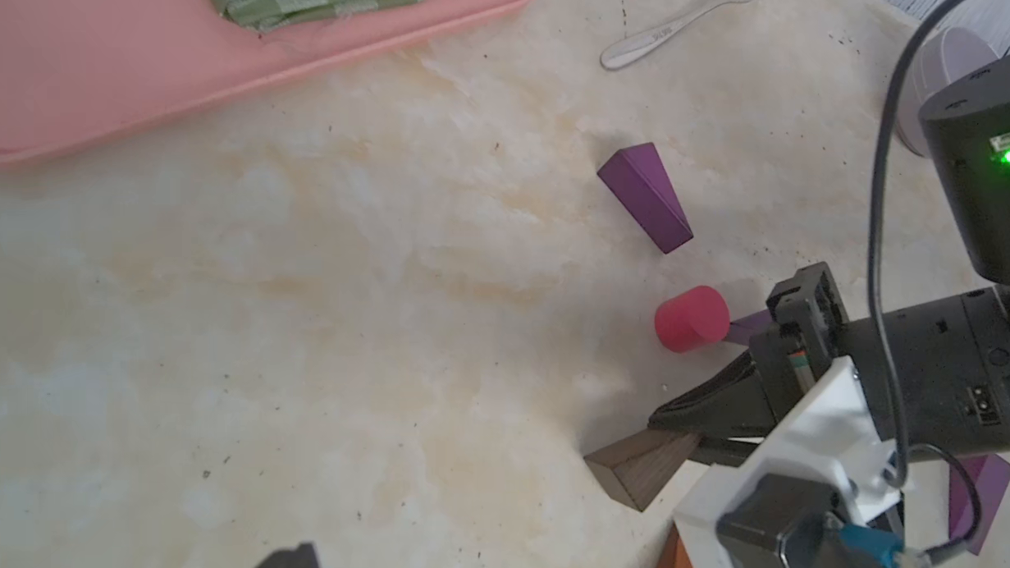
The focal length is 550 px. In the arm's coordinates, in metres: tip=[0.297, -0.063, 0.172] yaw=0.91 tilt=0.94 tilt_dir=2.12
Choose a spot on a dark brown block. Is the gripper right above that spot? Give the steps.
Dark brown block: at (633, 464)
Spot straight below the gripper: (382, 525)
Gap right in the image ≈ 0.107 m
Gap up in the image ≈ 0.022 m
Image right, in the arm's axes = (cos(yaw), sin(yaw)) = (cos(0.91), sin(0.91)) = (0.614, 0.790)
Image up, in the arm's axes = (-sin(yaw), cos(yaw)) = (-0.790, 0.614)
Move = gap right * image right + gap up * image up = 0.107 * (0.614, 0.790) + 0.022 * (-0.790, 0.614) = (0.048, 0.098) m
Goal = tip + move = (0.297, -0.063) + (0.048, 0.098) = (0.345, 0.035) m
Distance to move = sqrt(0.048^2 + 0.098^2) = 0.109 m
Lined up (within 0.02 m)? 0.109 >= 0.02, so no
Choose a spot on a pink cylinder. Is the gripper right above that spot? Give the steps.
Pink cylinder: at (693, 318)
Spot straight below the gripper: (382, 525)
Gap right in the image ≈ 0.147 m
Gap up in the image ≈ 0.091 m
Image right, in the arm's axes = (cos(yaw), sin(yaw)) = (cos(0.91), sin(0.91)) = (0.614, 0.790)
Image up, in the arm's axes = (-sin(yaw), cos(yaw)) = (-0.790, 0.614)
Move = gap right * image right + gap up * image up = 0.147 * (0.614, 0.790) + 0.091 * (-0.790, 0.614) = (0.018, 0.172) m
Goal = tip + move = (0.297, -0.063) + (0.018, 0.172) = (0.315, 0.109) m
Distance to move = sqrt(0.018^2 + 0.172^2) = 0.173 m
Lined up (within 0.02 m)? 0.173 >= 0.02, so no
